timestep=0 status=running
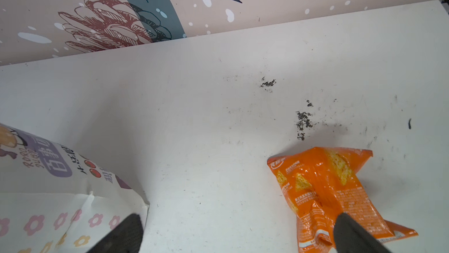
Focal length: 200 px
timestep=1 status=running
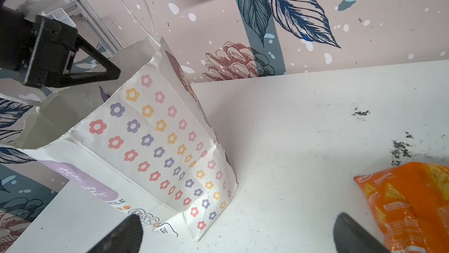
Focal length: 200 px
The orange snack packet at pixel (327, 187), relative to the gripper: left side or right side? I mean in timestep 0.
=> right
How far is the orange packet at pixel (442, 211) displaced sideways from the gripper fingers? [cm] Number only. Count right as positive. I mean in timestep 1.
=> 20.9
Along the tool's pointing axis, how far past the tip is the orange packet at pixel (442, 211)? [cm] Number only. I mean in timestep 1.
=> 6.9
